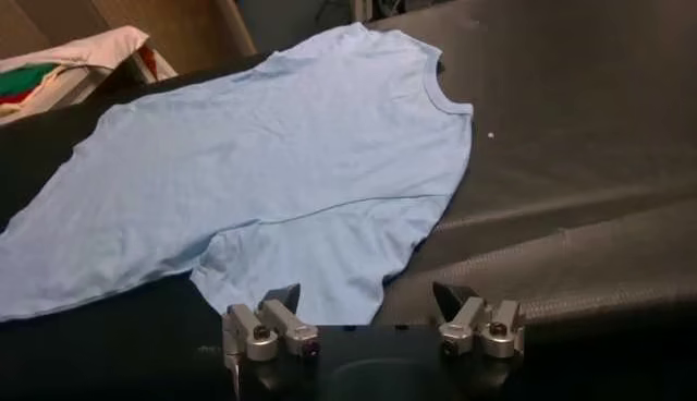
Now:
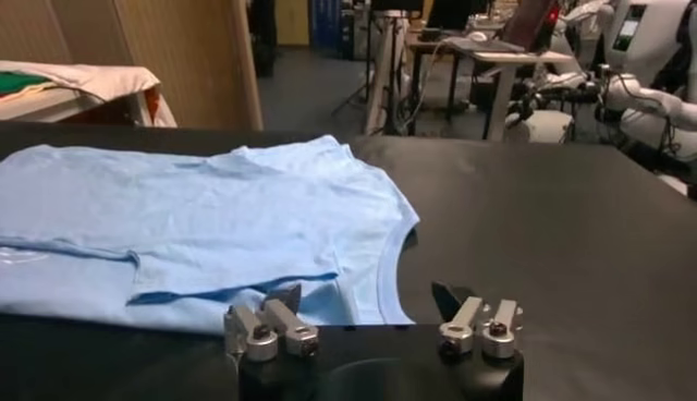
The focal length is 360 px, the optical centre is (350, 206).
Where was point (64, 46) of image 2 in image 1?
[37, 31]
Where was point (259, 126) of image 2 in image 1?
[252, 51]
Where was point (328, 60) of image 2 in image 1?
out of view
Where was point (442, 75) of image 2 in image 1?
out of view
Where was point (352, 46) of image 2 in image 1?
out of view
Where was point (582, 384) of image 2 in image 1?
[589, 153]
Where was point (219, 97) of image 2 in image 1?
[202, 36]
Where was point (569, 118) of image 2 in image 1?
out of view
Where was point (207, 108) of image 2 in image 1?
[195, 51]
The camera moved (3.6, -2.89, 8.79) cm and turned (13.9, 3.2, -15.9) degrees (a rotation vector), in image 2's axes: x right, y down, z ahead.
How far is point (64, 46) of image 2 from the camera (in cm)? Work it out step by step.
Match in image 1: (37, 31)
Lens distortion: small
Without the rotation = (37, 31) rotated by (-13.9, -3.2, 15.9) degrees = (83, 49)
Parallax in x = 83 - 64 = 19 px
Pixels from centre = 83 - 350 = -267 px
Depth = (focal length * move right - pixels from centre * move ahead) / parallax = (360 * 3.6 - (-267) * 8.79) / 19 = (1296 - (-2346.93)) / 19 = 3642.93 / 19 = 191.7 cm
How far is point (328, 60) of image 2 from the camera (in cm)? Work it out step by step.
Match in image 1: out of view, so can't triangulate
Depth by eye: about 581.4 cm
